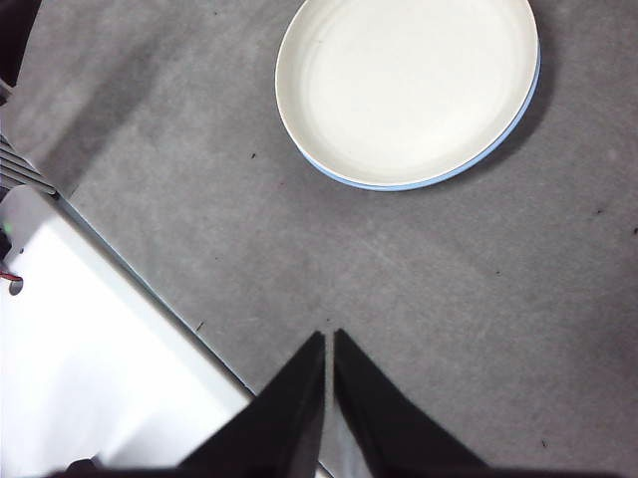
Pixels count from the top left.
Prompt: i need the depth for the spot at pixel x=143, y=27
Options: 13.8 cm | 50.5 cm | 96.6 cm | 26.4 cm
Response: 50.5 cm

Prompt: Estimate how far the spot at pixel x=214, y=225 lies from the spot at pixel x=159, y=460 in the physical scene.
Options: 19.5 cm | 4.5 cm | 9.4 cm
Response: 19.5 cm

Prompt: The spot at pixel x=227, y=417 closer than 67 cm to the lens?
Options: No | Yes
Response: Yes

